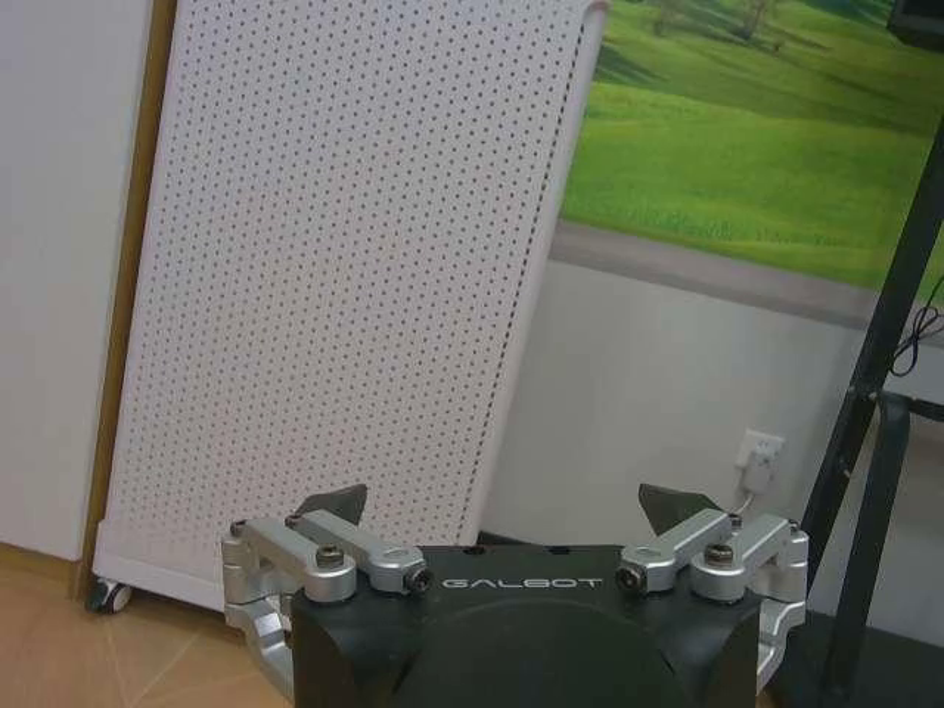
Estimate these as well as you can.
**Sanity check: how long is the wall socket @ x=758, y=456 really? Roughly is fine. Say it as you would aloud.**
One hundred twenty-eight millimetres

**What distance separates the wall socket @ x=758, y=456 from the camera? Roughly is fine. Say it as you would aloud.**
One thousand two hundred nineteen millimetres

